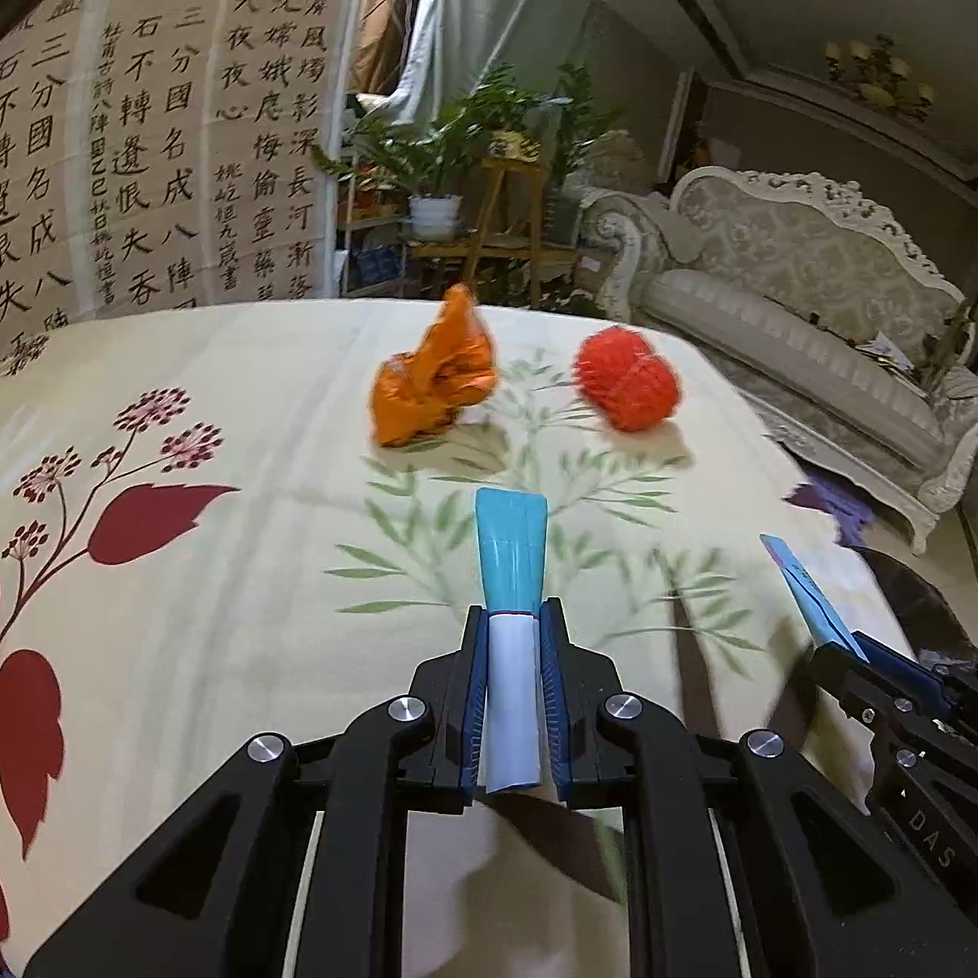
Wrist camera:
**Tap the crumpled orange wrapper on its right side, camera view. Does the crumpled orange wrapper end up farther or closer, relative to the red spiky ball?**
farther

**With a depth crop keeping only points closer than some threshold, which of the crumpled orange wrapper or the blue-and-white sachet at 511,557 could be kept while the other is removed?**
the blue-and-white sachet

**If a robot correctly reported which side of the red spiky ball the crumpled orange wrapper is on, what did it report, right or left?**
left

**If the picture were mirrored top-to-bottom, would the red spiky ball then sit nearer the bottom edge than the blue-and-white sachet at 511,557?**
yes

